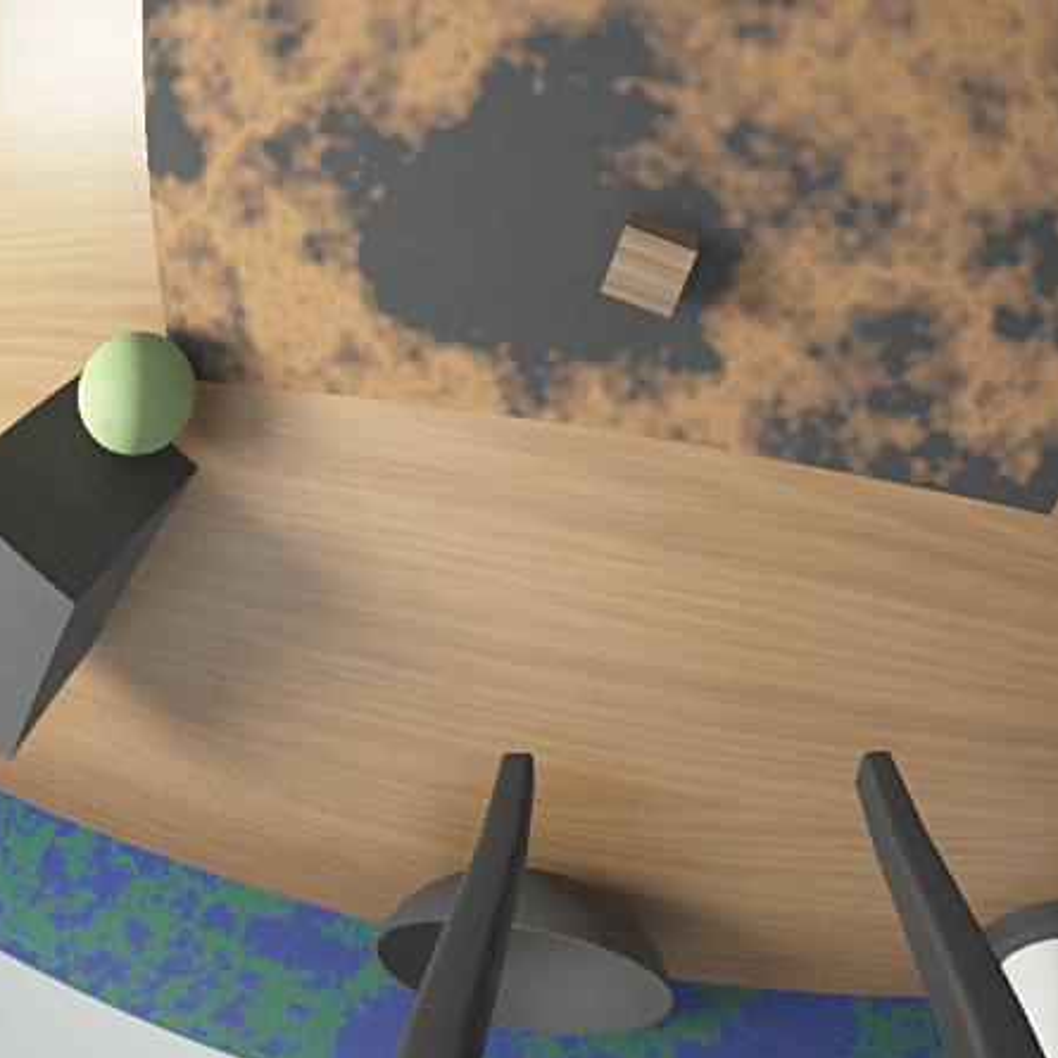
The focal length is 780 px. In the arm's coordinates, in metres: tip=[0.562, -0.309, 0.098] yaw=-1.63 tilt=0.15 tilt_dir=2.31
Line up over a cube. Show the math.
Cube: pixel (652, 265)
Where the gripper would land: (711, 480)
Offset right in the image ≈ -0.021 m
Offset up in the image ≈ 0.076 m
Image right, in the arm's axes = (cos(yaw), sin(yaw)) = (cos(-1.63), sin(-1.63)) = (-0.059, -0.998)
Image up, in the arm's axes = (-sin(yaw), cos(yaw)) = (0.998, -0.059)
Move = offset right * image right + offset up * image up = -0.021 * (-0.059, -0.998) + 0.076 * (0.998, -0.059) = (0.077, 0.016) m
New position = tip + move = (0.562, -0.309) + (0.077, 0.016) = (0.639, -0.293) m
Length of the move = sqrt(0.077^2 + 0.016^2) = 0.079 m
Lined up to begin with (within 0.02 m)? 0.079 >= 0.02, so no
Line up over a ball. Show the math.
Ball: pixel (136, 393)
Where the gripper would land: (711, 480)
Offset right in the image ≈ -0.181 m
Offset up in the image ≈ 0.043 m
Image right, in the arm's axes = (cos(yaw), sin(yaw)) = (cos(-1.63), sin(-1.63)) = (-0.059, -0.998)
Image up, in the arm's axes = (-sin(yaw), cos(yaw)) = (0.998, -0.059)
Move = offset right * image right + offset up * image up = -0.181 * (-0.059, -0.998) + 0.043 * (0.998, -0.059) = (0.054, 0.178) m
New position = tip + move = (0.562, -0.309) + (0.054, 0.178) = (0.616, -0.131) m
Length of the move = sqrt(0.054^2 + 0.178^2) = 0.186 m
Lined up to begin with (within 0.02 m)? 0.186 >= 0.02, so no
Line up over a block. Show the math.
Block: pixel (34, 564)
Where the gripper would land: (711, 480)
Offset right in the image ≈ -0.207 m
Offset up in the image ≈ 0.007 m, ignoring height (the point only appears below the landing spot because of the viewpoint)
Image right, in the arm's axes = (cos(yaw), sin(yaw)) = (cos(-1.63), sin(-1.63)) = (-0.059, -0.998)
Image up, in the arm's axes = (-sin(yaw), cos(yaw)) = (0.998, -0.059)
Move = offset right * image right + offset up * image up = -0.207 * (-0.059, -0.998) + 0.007 * (0.998, -0.059) = (0.019, 0.206) m
New position = tip + move = (0.562, -0.309) + (0.019, 0.206) = (0.581, -0.103) m
Length of the move = sqrt(0.019^2 + 0.206^2) = 0.207 m
Lined up to begin with (within 0.02 m)? 0.207 >= 0.02, so no
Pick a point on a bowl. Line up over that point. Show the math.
Bowl: pixel (540, 964)
Where the gripper would land: (711, 480)
Offset right in the image ≈ -0.072 m
Offset up in the image ≈ -0.361 m
Image right, in the arm's axes = (cos(yaw), sin(yaw)) = (cos(-1.63), sin(-1.63)) = (-0.059, -0.998)
Image up, in the arm's axes = (-sin(yaw), cos(yaw)) = (0.998, -0.059)
Move = offset right * image right + offset up * image up = -0.072 * (-0.059, -0.998) + (-0.361) * (0.998, -0.059) = (-0.356, 0.093) m
New position = tip + move = (0.562, -0.309) + (-0.356, 0.093) = (0.206, -0.216) m
Length of the move = sqrt((-0.356)^2 + 0.093^2) = 0.368 m
Lined up to begin with (within 0.02 m)? 0.368 >= 0.02, so no
